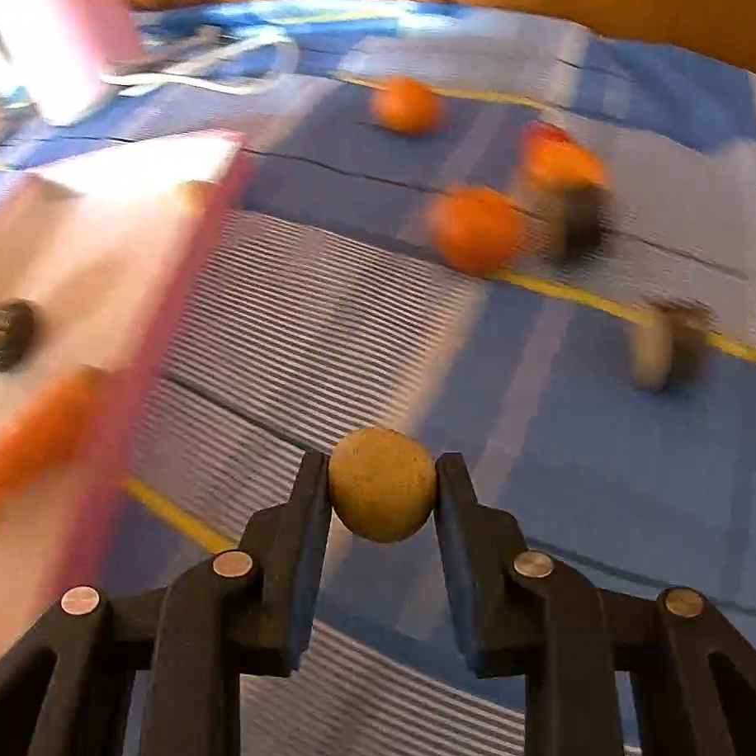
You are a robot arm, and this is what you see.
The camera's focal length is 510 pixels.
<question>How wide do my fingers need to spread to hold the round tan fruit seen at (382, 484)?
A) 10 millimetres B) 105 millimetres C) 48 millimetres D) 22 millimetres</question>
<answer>D</answer>
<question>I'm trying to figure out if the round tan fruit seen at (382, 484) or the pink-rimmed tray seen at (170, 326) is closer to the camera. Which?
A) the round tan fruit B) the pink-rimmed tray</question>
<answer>A</answer>
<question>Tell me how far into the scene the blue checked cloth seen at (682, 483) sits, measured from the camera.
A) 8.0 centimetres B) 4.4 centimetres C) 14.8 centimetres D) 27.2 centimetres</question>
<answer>C</answer>
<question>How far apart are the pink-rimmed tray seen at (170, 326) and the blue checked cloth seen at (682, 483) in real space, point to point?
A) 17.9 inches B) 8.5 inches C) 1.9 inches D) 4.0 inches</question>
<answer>B</answer>
